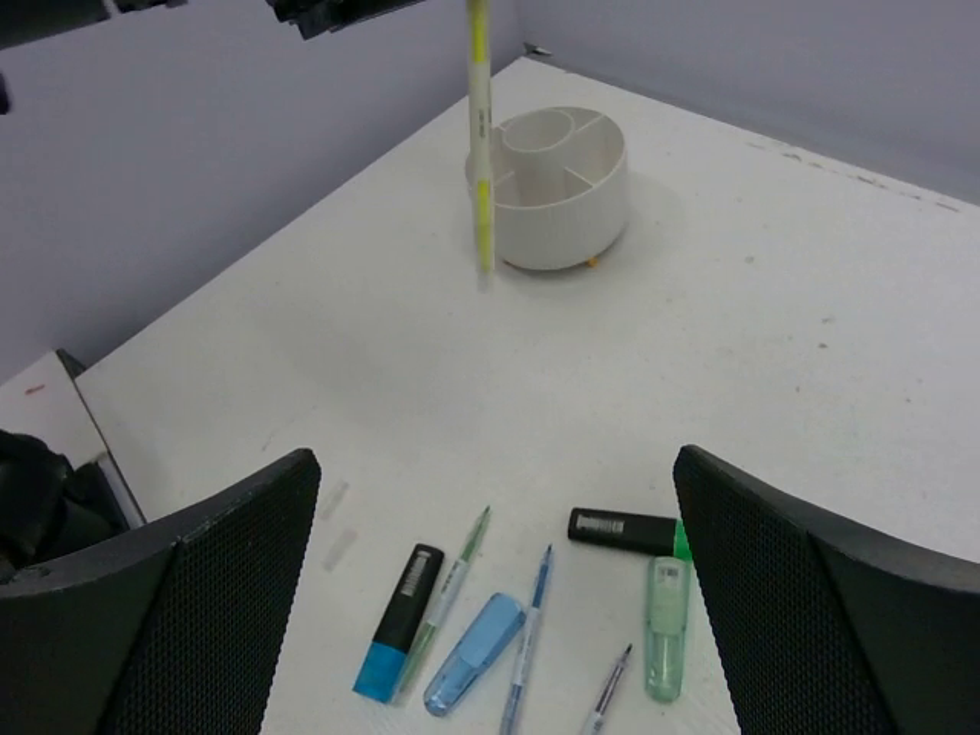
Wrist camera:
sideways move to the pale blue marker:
1.8 cm left
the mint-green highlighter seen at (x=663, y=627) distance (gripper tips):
27.9 cm
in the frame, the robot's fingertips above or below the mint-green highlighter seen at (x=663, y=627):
above
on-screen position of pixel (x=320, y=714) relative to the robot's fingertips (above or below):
below
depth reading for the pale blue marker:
38.1 cm
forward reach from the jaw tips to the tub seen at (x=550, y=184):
38.7 cm
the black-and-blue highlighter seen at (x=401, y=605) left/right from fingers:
6.8 cm left
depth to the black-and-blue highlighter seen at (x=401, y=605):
41.3 cm
